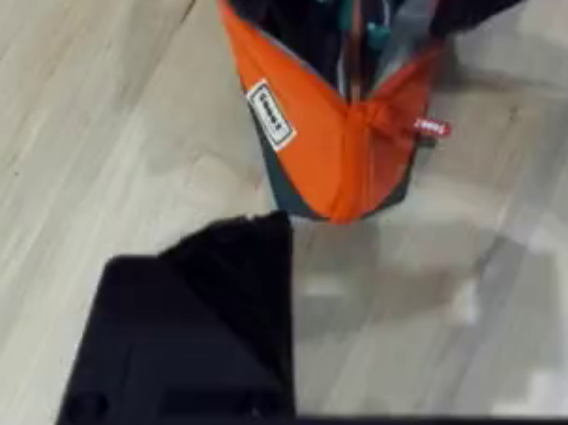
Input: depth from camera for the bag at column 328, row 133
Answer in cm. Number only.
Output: 32.9
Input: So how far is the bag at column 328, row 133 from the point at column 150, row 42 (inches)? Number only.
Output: 6.3
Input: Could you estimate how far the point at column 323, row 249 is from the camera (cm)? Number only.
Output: 40.6
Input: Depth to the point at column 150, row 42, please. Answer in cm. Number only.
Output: 42.7
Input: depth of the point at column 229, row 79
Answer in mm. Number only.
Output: 422
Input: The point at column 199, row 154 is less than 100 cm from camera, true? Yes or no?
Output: yes
